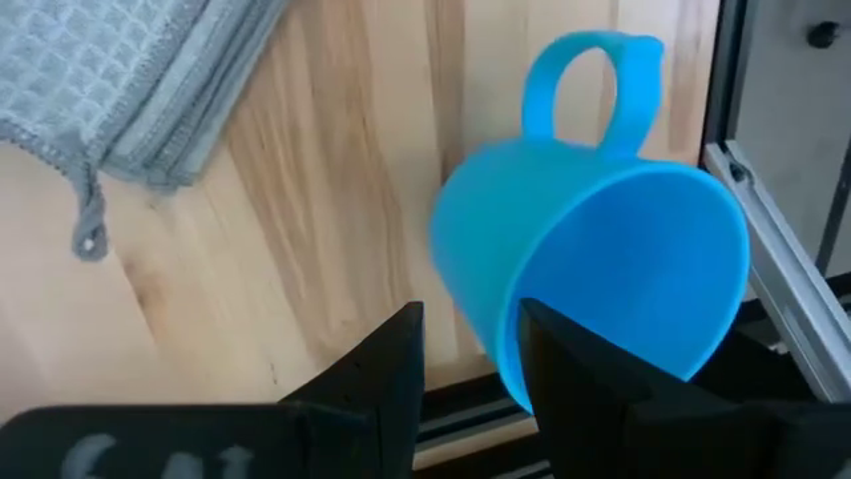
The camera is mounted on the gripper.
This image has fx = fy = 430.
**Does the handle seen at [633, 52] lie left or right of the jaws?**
right

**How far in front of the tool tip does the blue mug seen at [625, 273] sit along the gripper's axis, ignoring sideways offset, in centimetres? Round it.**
7 cm

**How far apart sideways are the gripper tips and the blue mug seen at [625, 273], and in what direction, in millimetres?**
right by 72 mm

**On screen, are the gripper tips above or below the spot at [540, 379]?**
above

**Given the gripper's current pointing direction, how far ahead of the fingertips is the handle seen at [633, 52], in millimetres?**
25 mm

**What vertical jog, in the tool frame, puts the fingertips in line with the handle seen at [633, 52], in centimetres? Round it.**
up by 6 cm

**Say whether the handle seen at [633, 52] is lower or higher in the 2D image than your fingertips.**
higher

